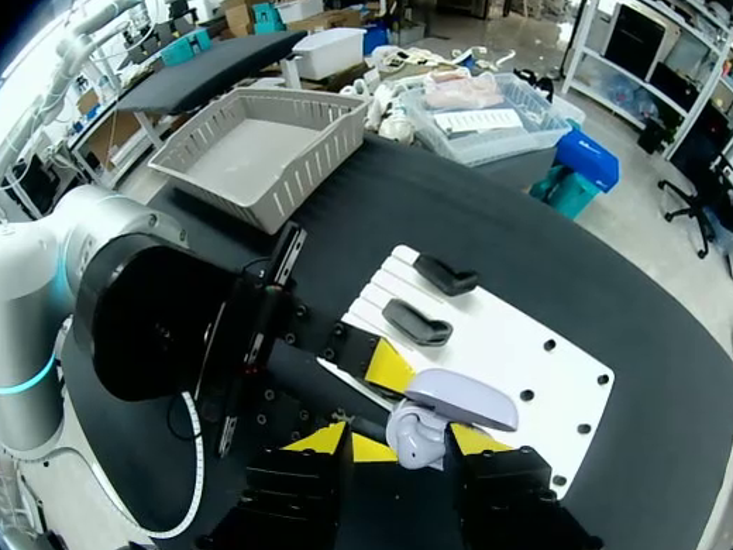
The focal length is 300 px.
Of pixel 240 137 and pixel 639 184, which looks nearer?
pixel 240 137

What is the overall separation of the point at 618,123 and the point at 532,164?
2522 mm

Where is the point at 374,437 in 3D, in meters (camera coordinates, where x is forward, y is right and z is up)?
(0.122, 0.002, -0.074)

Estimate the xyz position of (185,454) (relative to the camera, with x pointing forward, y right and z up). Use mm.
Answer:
(257, -224, -200)

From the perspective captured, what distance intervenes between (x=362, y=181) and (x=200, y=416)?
370 millimetres

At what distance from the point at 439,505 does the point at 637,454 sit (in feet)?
0.83

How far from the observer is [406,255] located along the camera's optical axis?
1.088 ft

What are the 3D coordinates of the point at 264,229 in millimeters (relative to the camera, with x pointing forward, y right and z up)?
(374, -135, 62)

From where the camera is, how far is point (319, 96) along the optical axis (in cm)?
42.6

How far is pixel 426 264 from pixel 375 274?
6.0cm

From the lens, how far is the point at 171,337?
4.31 inches

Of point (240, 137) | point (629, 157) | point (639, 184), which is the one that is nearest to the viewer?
point (240, 137)

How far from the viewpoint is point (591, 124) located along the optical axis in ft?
5.67

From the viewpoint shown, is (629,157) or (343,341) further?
(629,157)

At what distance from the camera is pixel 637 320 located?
10.45 inches

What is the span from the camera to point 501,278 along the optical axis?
0.32m

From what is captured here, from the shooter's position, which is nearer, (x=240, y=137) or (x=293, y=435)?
(x=293, y=435)

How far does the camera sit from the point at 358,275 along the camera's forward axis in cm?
33.7

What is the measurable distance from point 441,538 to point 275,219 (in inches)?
16.08

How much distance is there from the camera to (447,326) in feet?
0.83

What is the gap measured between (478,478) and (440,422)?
0.04 meters

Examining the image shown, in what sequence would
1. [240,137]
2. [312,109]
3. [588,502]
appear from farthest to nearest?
[240,137] → [312,109] → [588,502]

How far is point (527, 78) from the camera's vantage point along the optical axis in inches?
35.47
